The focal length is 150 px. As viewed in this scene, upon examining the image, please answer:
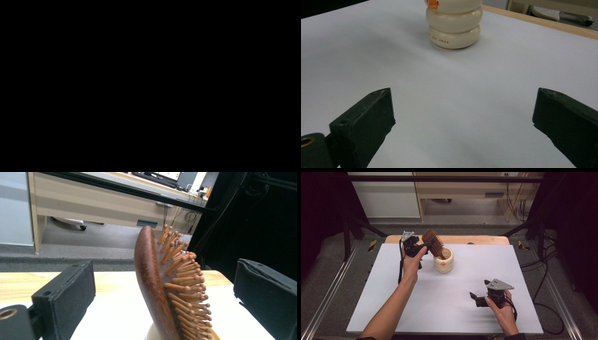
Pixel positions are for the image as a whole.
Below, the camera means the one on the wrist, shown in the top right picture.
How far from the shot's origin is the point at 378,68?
255mm

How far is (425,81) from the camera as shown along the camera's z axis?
0.761ft

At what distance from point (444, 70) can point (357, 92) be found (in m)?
0.13

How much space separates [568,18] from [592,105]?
1960 millimetres

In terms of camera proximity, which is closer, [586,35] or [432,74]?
[432,74]

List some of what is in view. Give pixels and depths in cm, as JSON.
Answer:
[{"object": "cup", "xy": [455, 24], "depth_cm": 24.8}]

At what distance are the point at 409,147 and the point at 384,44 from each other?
0.23m

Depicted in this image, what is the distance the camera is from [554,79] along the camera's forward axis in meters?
0.23

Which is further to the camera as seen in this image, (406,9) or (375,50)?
(406,9)

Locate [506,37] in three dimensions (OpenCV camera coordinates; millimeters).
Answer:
(121, -98, 317)

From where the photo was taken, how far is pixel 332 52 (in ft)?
0.96

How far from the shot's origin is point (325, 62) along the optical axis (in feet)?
0.89

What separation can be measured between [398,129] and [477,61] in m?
0.17

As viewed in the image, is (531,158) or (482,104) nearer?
(531,158)

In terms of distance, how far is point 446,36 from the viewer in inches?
10.46

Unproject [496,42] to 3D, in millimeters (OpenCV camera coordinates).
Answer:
(96, -84, 304)

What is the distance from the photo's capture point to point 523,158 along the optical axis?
0.15 m

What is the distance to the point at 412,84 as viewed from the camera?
22.8 centimetres
